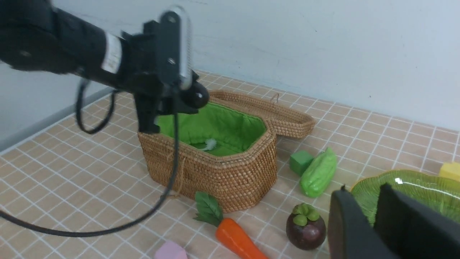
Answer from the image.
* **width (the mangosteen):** 6.4 cm
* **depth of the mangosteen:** 50.3 cm
